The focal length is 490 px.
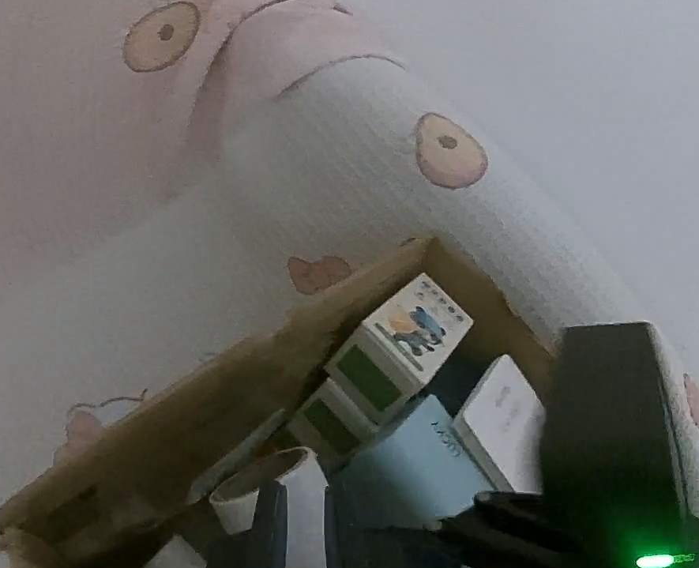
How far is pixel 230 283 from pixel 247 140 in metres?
0.124

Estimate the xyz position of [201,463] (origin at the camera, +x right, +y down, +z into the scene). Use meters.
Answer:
(-0.068, 0.081, 0.202)

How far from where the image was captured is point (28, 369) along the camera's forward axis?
11.36 inches

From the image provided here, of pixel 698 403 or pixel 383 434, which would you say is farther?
pixel 698 403

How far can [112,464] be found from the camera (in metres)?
0.129

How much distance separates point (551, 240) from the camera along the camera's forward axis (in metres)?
0.305

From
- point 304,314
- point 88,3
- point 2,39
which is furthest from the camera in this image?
point 88,3

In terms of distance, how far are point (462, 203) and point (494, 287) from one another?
2.30 inches

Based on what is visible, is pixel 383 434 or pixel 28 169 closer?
pixel 383 434

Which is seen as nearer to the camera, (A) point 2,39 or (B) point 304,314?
(B) point 304,314

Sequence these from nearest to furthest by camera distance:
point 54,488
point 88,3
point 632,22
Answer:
1. point 54,488
2. point 88,3
3. point 632,22

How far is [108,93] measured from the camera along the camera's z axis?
13.33 inches

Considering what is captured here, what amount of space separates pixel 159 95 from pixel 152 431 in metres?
0.322

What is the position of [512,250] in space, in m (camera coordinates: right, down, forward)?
(0.106, -0.024, 0.304)

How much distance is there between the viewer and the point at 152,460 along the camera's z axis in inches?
6.07

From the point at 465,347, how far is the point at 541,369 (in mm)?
54

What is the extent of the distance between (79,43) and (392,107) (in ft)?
0.785

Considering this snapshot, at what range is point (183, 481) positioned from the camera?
0.201 meters

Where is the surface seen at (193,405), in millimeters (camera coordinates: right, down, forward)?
(-53, 40, 154)

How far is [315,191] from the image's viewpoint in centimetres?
35.2

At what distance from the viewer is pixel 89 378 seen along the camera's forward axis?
312 millimetres

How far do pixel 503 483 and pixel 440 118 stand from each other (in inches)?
9.54

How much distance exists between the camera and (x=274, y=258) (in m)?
0.400
